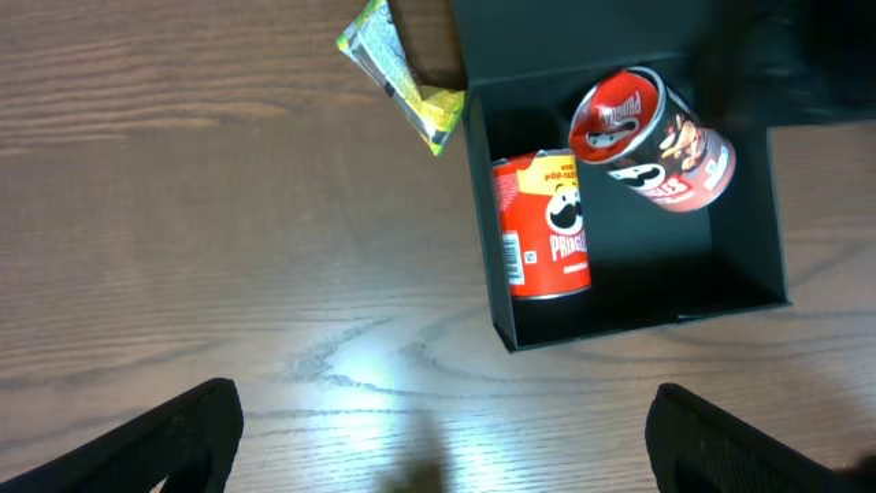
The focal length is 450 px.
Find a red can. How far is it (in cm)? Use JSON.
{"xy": [537, 177], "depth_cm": 30.5}
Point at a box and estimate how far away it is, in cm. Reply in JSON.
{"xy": [686, 267], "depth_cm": 38.0}
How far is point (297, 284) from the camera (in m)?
0.377
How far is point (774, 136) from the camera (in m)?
0.378
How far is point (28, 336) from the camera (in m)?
0.374
